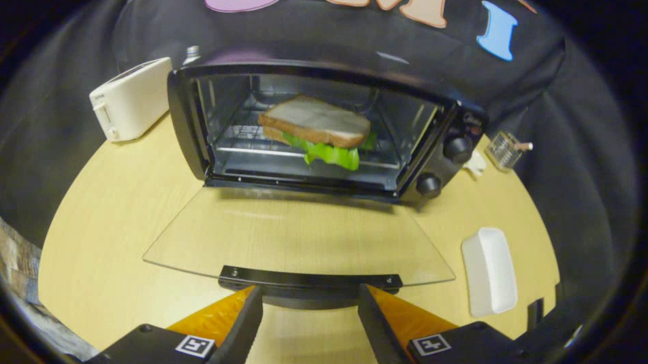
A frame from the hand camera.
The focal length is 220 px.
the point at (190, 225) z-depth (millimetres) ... 246
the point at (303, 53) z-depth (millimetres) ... 206
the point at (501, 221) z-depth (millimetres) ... 345
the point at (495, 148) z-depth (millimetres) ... 508
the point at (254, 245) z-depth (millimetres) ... 242
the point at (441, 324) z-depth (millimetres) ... 76
